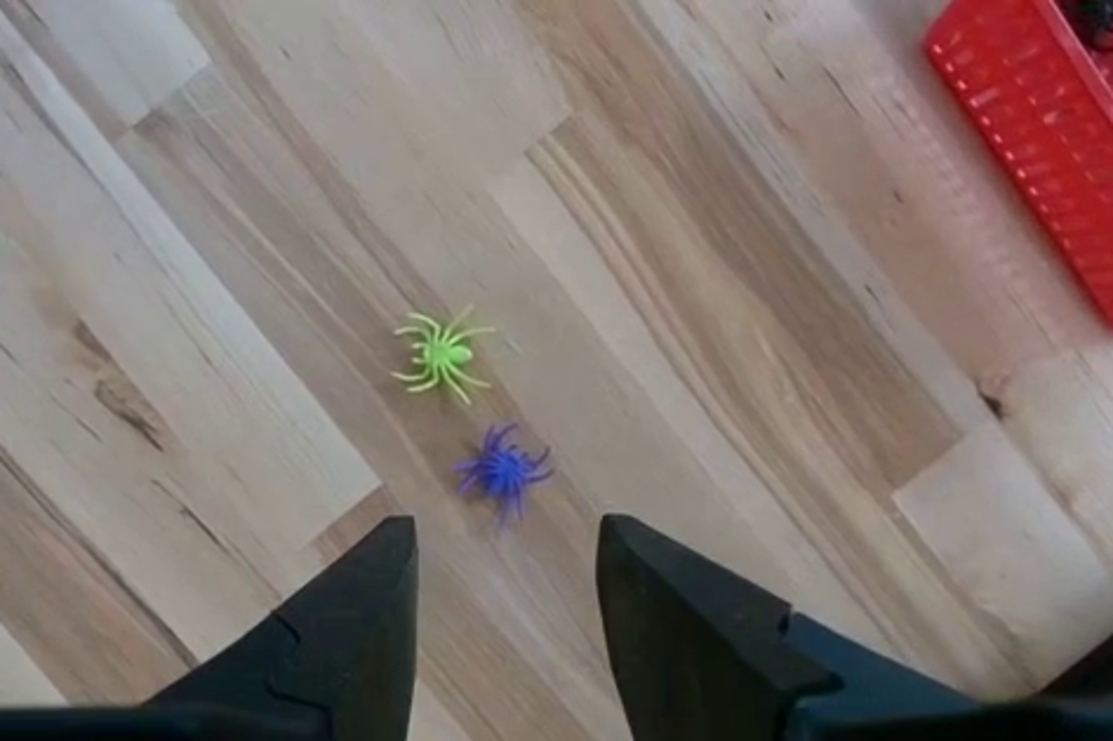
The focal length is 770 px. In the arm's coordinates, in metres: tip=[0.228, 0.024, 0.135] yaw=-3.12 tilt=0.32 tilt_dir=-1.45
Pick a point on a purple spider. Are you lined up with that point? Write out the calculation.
Purple spider: at (504, 471)
Spot straight below the gripper: (492, 456)
Offset right in the image ~ 0.004 m
Offset up in the image ~ -0.006 m
Image right, in the arm's axes = (cos(yaw), sin(yaw)) = (cos(-3.12), sin(-3.12)) = (-1.000, -0.022)
Image up, in the arm's axes = (-sin(yaw), cos(yaw)) = (0.022, -1.000)
Move = offset right * image right + offset up * image up = 0.004 * (-1.000, -0.022) + (-0.006) * (0.022, -1.000) = (-0.004, 0.006) m
Target = tip + move = (0.228, 0.024) + (-0.004, 0.006) = (0.224, 0.030) m
Distance to move = sqrt((-0.004)**2 + 0.006**2) = 0.007 m
Lined up (within 0.02 m)? 0.007 < 0.02, so yes
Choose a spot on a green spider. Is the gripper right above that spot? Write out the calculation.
Green spider: at (441, 349)
Spot straight below the gripper: (492, 456)
Offset right in the image ~ -0.017 m
Offset up in the image ~ 0.035 m
Image right, in the arm's axes = (cos(yaw), sin(yaw)) = (cos(-3.12), sin(-3.12)) = (-1.000, -0.022)
Image up, in the arm's axes = (-sin(yaw), cos(yaw)) = (0.022, -1.000)
Move = offset right * image right + offset up * image up = -0.017 * (-1.000, -0.022) + 0.035 * (0.022, -1.000) = (0.018, -0.035) m
Target = tip + move = (0.228, 0.024) + (0.018, -0.035) = (0.246, -0.011) m
Distance to move = sqrt(0.018**2 + (-0.035)**2) = 0.039 m
Lined up (within 0.02 m)? 0.039 >= 0.02, so no
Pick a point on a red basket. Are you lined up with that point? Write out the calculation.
Red basket: at (1069, 107)
Spot straight below the gripper: (492, 456)
Offset right in the image ~ 0.161 m
Offset up in the image ~ 0.103 m
Image right, in the arm's axes = (cos(yaw), sin(yaw)) = (cos(-3.12), sin(-3.12)) = (-1.000, -0.022)
Image up, in the arm's axes = (-sin(yaw), cos(yaw)) = (0.022, -1.000)
Move = offset right * image right + offset up * image up = 0.161 * (-1.000, -0.022) + 0.103 * (0.022, -1.000) = (-0.159, -0.107) m
Target = tip + move = (0.228, 0.024) + (-0.159, -0.107) = (0.069, -0.083) m
Distance to move = sqrt((-0.159)**2 + (-0.107)**2) = 0.192 m
Lined up (within 0.02 m)? 0.192 >= 0.02, so no
